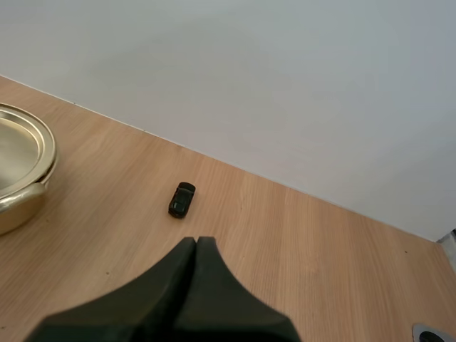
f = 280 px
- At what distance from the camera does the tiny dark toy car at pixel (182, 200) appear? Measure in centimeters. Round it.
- 40 centimeters
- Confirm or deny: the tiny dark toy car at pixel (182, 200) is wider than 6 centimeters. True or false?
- false
